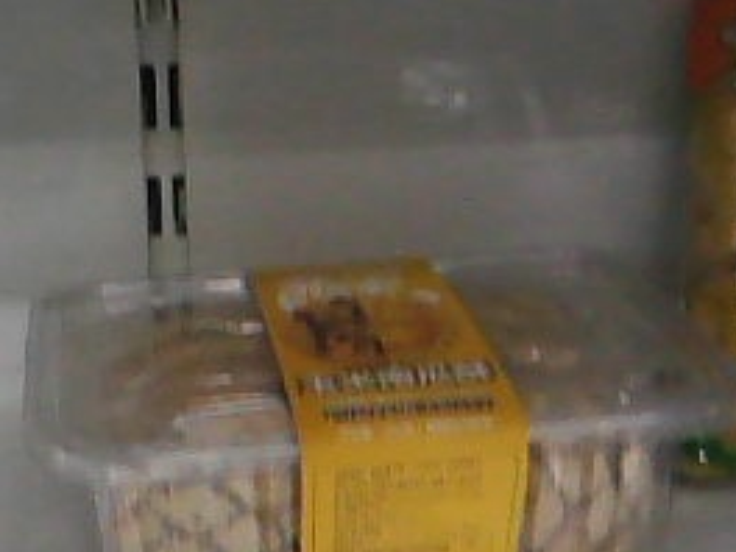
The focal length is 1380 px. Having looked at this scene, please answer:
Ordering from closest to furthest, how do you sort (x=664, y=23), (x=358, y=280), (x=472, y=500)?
(x=472, y=500), (x=358, y=280), (x=664, y=23)

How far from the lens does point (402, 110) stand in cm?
61.6

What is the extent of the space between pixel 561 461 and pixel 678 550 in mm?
114

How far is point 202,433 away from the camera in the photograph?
1.422ft

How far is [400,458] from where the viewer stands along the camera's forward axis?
430 mm

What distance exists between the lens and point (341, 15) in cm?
59.7

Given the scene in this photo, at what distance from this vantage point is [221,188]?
2.041ft

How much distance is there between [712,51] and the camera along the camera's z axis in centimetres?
58.4

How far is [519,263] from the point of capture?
22.60 inches

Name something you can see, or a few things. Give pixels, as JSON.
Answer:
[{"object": "clear box", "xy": [347, 441]}]

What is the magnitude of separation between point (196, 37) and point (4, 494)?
8.37 inches

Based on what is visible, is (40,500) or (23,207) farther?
(23,207)

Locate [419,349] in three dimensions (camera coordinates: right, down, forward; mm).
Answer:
(18, 26, 477)

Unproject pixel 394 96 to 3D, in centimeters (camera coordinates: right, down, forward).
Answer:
(1.1, -7.9, 61.3)

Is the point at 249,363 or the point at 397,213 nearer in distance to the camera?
the point at 249,363

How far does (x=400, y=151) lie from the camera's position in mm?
623

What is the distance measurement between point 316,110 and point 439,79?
5.5cm

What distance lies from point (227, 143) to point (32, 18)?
0.326 feet
